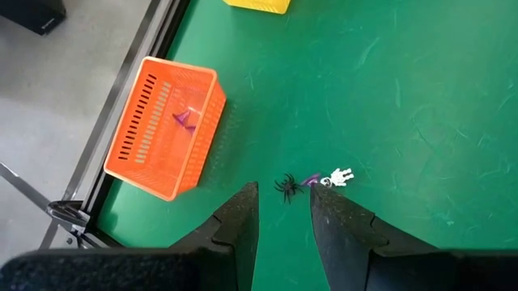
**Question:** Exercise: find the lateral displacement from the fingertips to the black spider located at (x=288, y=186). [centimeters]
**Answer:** 2.0 centimeters right

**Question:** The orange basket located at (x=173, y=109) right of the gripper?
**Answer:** No

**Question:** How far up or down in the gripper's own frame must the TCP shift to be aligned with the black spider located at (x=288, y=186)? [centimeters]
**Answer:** 8.8 centimeters down

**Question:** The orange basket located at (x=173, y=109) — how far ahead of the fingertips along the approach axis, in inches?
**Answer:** 10.3 inches

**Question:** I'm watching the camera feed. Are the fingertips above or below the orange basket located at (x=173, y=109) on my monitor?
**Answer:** Below

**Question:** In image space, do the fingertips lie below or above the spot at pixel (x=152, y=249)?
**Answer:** Above

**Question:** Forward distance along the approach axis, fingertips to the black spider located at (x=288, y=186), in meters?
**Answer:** 0.170 meters

